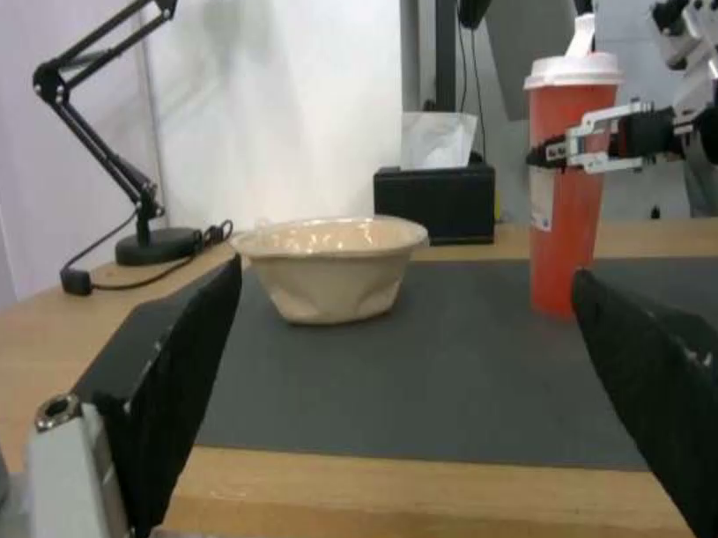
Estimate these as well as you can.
In camera coordinates, the point at (37, 284) has a depth of 102 cm.
In camera coordinates, the point at (634, 372) has a depth of 10 cm.
In camera coordinates, the point at (415, 218) has a depth of 71 cm.
In camera coordinates, the point at (225, 512) has a depth of 27 cm.
In camera coordinates, the point at (263, 47) has a depth of 87 cm.
